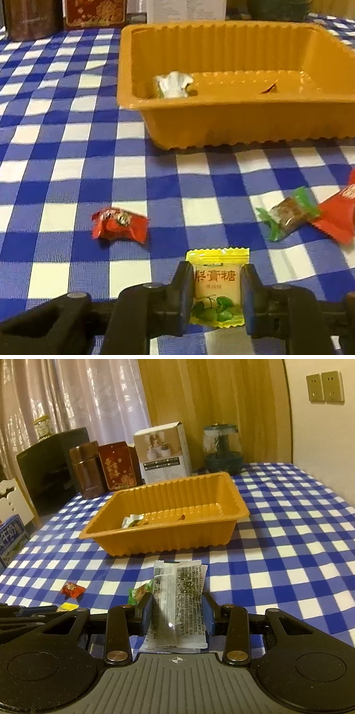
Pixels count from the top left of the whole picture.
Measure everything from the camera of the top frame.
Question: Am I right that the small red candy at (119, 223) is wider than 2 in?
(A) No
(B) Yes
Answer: (A)

